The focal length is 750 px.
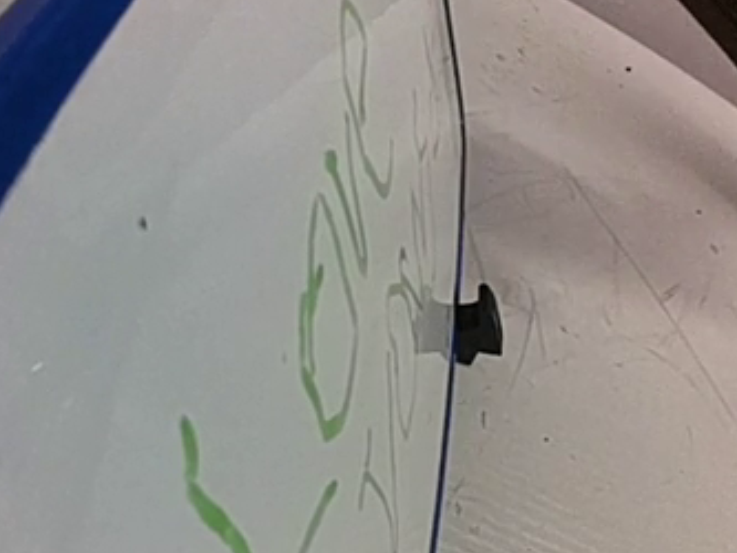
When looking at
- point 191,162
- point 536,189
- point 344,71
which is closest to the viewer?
point 191,162

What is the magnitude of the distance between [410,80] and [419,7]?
33 millimetres

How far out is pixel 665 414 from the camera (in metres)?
0.337

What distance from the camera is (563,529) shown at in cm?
27.8

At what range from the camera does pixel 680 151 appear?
0.499 metres

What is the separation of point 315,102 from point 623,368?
28.4cm

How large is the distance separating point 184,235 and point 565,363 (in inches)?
11.52

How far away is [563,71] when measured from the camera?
499 mm

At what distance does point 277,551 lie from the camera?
0.266ft

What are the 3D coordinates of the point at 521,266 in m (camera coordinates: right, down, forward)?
(0.074, -0.005, 0.359)

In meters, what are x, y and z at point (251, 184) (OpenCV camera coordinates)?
(-0.012, -0.010, 0.077)

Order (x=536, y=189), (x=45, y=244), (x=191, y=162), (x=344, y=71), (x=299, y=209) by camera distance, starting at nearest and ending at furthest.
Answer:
(x=45, y=244) → (x=191, y=162) → (x=299, y=209) → (x=344, y=71) → (x=536, y=189)

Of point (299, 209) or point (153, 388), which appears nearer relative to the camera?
point (153, 388)

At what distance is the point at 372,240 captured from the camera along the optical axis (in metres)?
0.134

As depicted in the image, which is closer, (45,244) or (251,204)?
(45,244)

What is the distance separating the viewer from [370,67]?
136 millimetres

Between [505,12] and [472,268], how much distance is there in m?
0.267

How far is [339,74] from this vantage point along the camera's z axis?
11.5cm

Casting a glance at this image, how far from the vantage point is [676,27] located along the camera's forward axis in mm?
588

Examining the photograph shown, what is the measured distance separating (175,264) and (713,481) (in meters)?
0.335

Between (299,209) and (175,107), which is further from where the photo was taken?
(299,209)

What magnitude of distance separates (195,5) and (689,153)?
508 millimetres

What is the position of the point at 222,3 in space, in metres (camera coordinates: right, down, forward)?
(-0.014, -0.027, 0.071)
